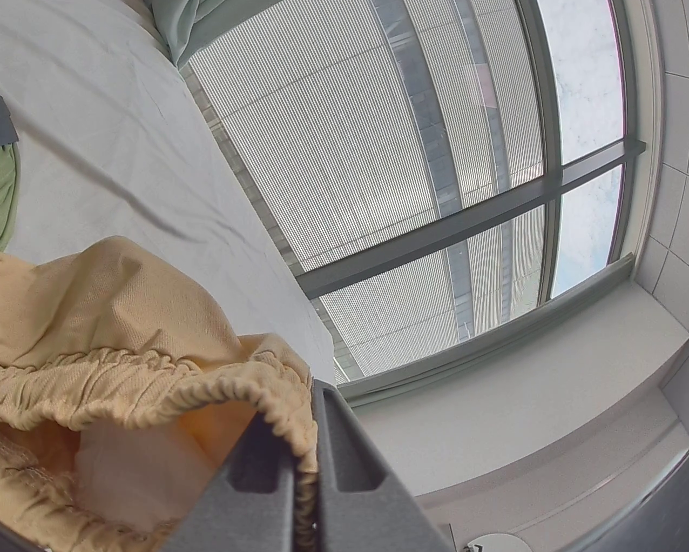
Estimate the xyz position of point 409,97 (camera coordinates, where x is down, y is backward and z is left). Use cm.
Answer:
(-77.4, -108.4, -31.1)

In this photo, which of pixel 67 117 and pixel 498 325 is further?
pixel 498 325

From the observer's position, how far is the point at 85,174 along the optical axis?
1.043 feet

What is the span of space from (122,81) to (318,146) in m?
0.83

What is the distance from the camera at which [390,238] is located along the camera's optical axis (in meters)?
1.54

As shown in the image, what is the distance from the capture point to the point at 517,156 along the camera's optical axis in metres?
1.39

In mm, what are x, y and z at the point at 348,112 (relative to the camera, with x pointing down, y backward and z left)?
(-691, -1075, -33)

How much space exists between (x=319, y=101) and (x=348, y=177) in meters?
0.38

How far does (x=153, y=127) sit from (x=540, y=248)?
2218 mm

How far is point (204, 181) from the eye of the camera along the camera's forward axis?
2.483 feet

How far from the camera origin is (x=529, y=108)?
1.22m

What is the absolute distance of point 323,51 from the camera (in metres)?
0.89

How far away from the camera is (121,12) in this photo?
421mm

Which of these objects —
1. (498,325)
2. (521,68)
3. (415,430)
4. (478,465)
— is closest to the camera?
(521,68)

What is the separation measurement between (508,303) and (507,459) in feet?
3.50

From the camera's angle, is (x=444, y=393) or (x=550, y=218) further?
(x=444, y=393)

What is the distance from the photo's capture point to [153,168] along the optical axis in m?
0.51

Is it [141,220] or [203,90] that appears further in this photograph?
[203,90]

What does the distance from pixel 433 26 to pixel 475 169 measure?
0.75 m

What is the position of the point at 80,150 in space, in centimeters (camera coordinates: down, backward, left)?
(-20.1, -30.5, 43.6)

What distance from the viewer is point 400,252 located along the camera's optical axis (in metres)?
1.50

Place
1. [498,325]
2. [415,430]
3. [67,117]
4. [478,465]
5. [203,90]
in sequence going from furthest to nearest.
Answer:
[498,325] > [415,430] > [478,465] > [203,90] > [67,117]

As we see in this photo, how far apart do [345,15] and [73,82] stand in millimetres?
999
